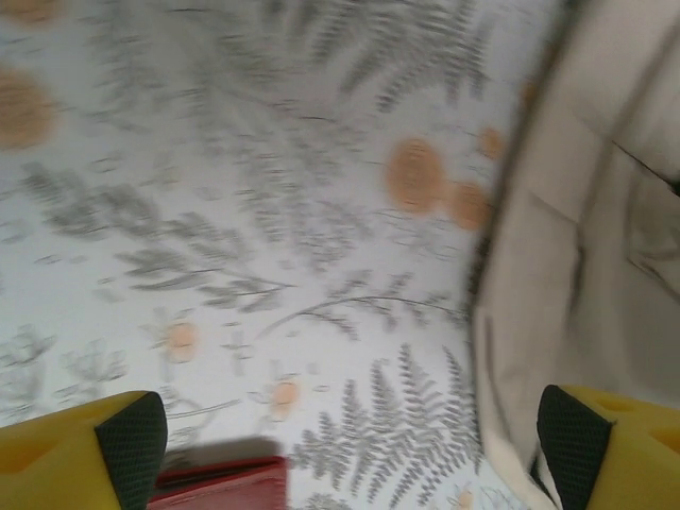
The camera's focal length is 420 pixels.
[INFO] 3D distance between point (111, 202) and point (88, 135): 2.6cm
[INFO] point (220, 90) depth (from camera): 17.3cm
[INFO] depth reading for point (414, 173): 22.2cm
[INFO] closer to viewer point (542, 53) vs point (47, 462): point (47, 462)
